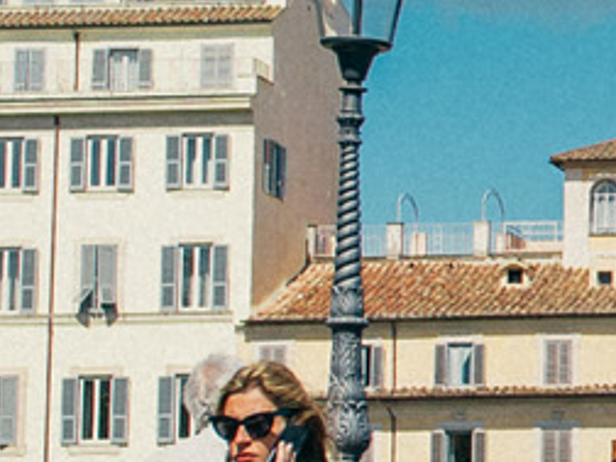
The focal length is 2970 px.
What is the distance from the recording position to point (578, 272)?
206 feet

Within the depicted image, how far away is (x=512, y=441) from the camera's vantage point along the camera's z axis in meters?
59.5

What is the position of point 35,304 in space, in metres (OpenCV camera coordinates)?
(-5.12, 1.45, 61.50)

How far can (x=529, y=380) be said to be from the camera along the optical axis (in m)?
60.2

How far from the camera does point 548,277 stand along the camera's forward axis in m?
62.3

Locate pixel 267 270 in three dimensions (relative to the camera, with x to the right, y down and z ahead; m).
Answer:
(-0.71, 0.78, 61.19)

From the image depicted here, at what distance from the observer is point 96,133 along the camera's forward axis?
202 feet

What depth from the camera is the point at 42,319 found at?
61.1 m

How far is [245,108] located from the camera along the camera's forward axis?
60.3 m

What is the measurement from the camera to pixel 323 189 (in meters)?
65.5

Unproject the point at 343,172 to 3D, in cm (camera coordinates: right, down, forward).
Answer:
(19, -30, 1567)

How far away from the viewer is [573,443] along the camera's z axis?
5895 centimetres
